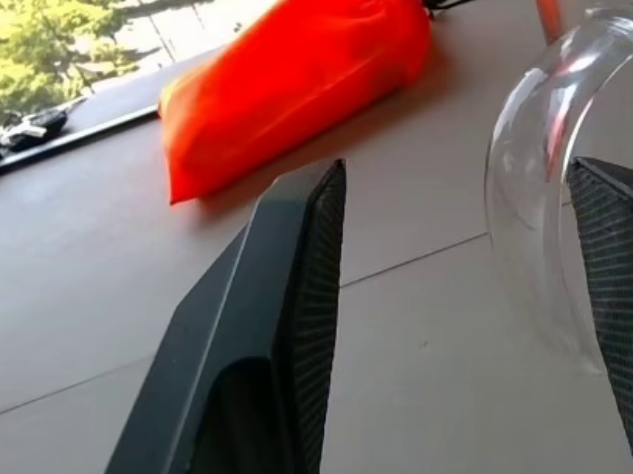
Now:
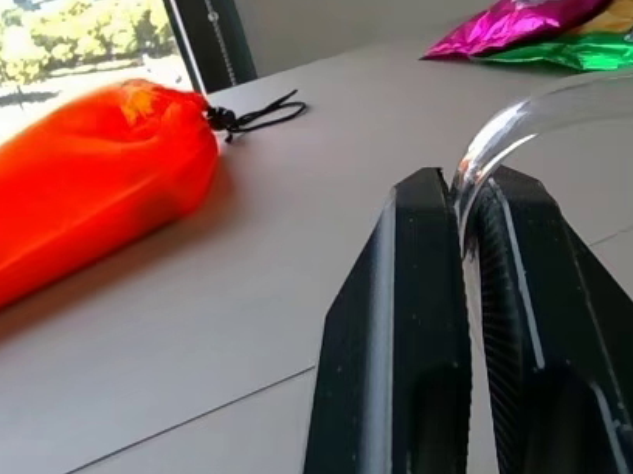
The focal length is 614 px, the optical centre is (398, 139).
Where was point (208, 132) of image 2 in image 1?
[421, 7]
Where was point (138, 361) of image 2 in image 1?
[404, 199]
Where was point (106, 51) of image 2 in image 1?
out of view
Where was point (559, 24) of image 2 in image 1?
out of view
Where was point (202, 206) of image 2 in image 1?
[417, 76]
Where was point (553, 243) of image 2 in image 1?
on the gripper
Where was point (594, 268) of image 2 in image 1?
on the gripper
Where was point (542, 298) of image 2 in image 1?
on the gripper
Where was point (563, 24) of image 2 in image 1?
out of view
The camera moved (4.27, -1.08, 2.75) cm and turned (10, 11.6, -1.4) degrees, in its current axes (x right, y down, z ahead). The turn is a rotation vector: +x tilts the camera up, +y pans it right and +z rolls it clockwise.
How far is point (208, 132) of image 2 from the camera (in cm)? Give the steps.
Match in image 1: (421, 7)
Lens distortion: small
With the camera's turn undone = (421, 7) rotated by (-10, -11.6, 1.4) degrees = (298, 115)
Shift in x = 298 - 208 = 90 px
Pixels from centre = 298 - 398 = -100 px
Depth = (focal length * move right - pixels from centre * move ahead) / shift = (614 * 4.27 - (-100) * 2.75) / 90 = (2621.78 - (-275)) / 90 = 2896.78 / 90 = 32.2 cm
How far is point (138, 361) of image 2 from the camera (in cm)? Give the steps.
Match in image 1: (404, 199)
Lens distortion: small
With the camera's turn undone = (404, 199) rotated by (-10, -11.6, 1.4) degrees = (273, 311)
Shift in x = 273 - 138 = 135 px
Pixels from centre = 273 - 398 = -125 px
Depth = (focal length * move right - pixels from centre * move ahead) / shift = (614 * 4.27 - (-125) * 2.75) / 135 = (2621.78 - (-343.75)) / 135 = 2965.53 / 135 = 22.0 cm
